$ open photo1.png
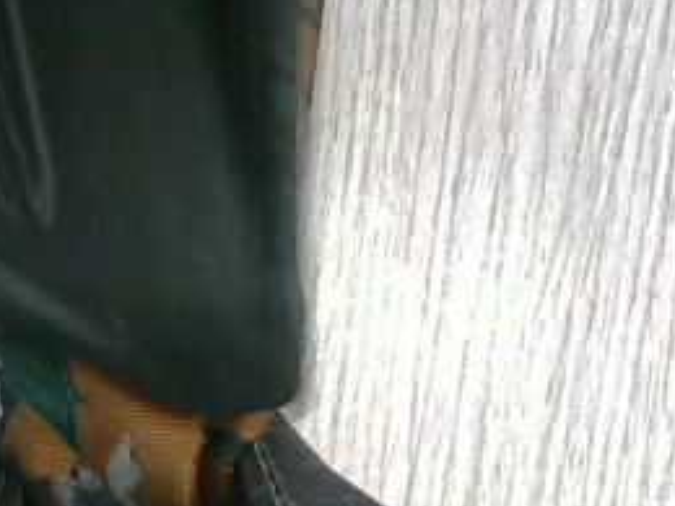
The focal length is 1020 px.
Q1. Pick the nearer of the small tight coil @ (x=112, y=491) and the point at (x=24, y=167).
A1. The point at (x=24, y=167)

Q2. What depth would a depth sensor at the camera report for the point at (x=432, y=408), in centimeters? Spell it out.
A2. Sixteen centimetres

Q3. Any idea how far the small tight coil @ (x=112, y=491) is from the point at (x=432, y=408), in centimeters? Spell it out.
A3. Six centimetres

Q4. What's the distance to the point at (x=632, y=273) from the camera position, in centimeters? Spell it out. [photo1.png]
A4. Sixteen centimetres

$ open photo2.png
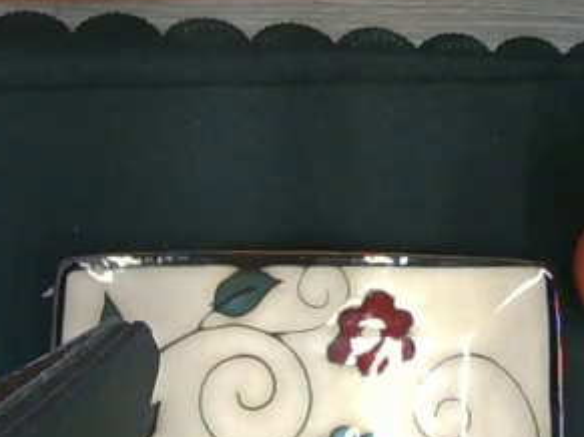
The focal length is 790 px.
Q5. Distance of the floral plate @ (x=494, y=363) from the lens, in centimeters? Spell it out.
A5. Thirty-three centimetres

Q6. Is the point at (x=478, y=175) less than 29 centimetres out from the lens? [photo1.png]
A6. Yes

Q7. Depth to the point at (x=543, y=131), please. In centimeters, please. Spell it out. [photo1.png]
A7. Sixteen centimetres

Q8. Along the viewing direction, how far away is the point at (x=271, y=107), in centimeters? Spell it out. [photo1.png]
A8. Nine centimetres

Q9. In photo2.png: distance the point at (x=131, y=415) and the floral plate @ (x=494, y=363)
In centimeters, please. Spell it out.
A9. Twenty-three centimetres

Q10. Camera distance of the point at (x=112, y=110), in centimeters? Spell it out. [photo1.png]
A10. Eight centimetres

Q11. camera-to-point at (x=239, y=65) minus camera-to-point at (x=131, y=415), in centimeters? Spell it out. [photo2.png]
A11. Twenty-one centimetres

